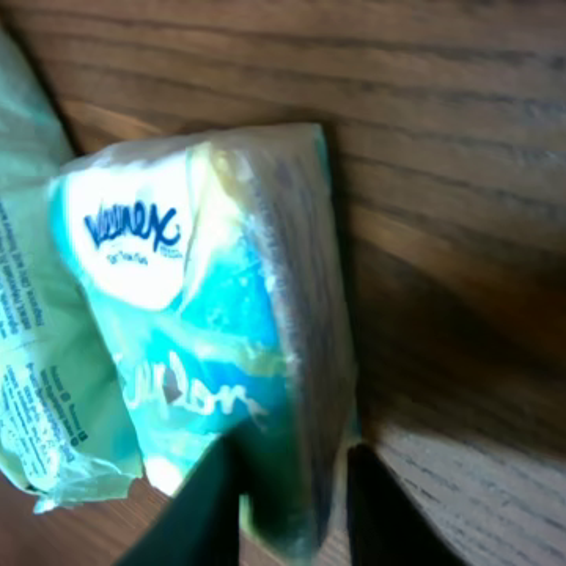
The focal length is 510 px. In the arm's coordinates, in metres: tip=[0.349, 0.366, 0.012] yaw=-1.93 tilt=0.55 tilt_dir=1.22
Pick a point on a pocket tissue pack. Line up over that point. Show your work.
Pocket tissue pack: pixel (191, 214)
Spot straight below the gripper: (305, 467)
Error right in the picture ≈ -0.015 m
Error up in the picture ≈ 0.049 m
Picture right, in the arm's axes = (cos(yaw), sin(yaw)) = (cos(-1.93), sin(-1.93)) = (-0.352, -0.936)
Picture up, in the arm's axes = (-sin(yaw), cos(yaw)) = (0.936, -0.352)
Move = error right × picture right + error up × picture up = -0.015 × (-0.352, -0.936) + 0.049 × (0.936, -0.352) = (0.051, -0.003) m
New position = tip + move = (0.349, 0.366) + (0.051, -0.003) = (0.400, 0.363) m
Length of the move = √(0.051² + (-0.003)²) = 0.051 m
Lined up already (within 0.02 m)? 0.051 ≥ 0.02, so no
